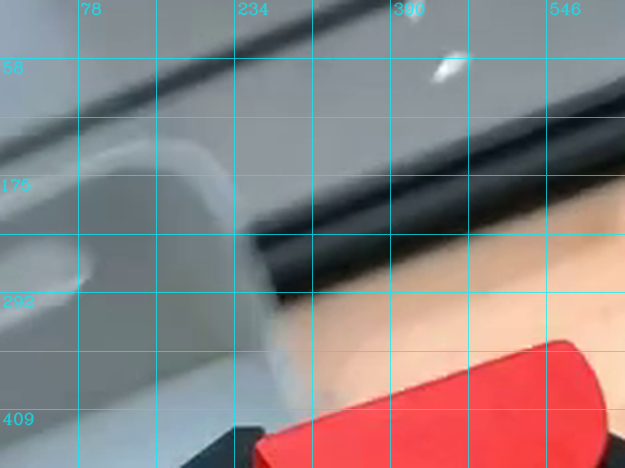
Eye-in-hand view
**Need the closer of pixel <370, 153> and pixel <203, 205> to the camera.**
pixel <203, 205>

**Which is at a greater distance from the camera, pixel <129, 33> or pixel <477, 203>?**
pixel <129, 33>

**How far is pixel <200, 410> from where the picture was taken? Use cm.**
24.1 centimetres

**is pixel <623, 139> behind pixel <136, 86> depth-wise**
no

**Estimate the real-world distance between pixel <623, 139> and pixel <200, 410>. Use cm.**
14.0 centimetres

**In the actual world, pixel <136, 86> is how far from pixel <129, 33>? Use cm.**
16.2 centimetres

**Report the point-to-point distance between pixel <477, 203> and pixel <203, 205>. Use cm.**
8.6 centimetres

